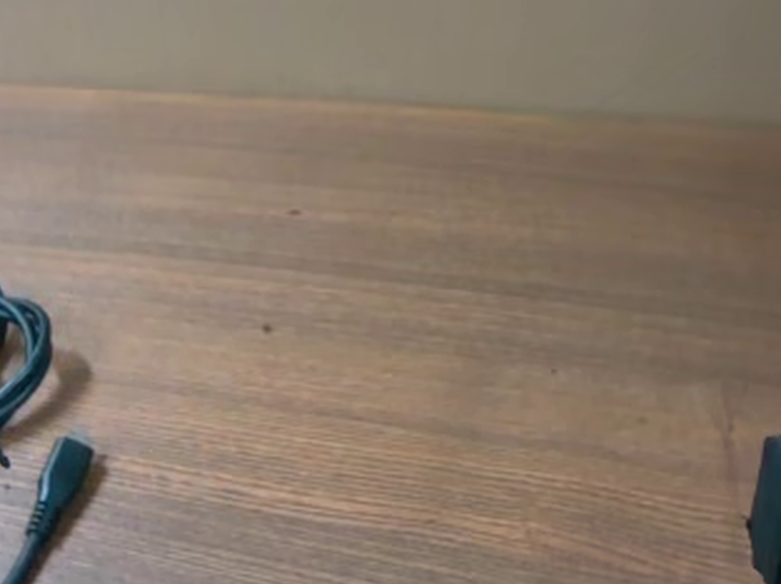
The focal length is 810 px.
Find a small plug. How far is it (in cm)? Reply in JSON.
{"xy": [68, 467], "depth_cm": 31.0}
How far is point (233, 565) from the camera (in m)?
0.281
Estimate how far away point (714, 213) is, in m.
0.477
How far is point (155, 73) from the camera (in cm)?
66.8
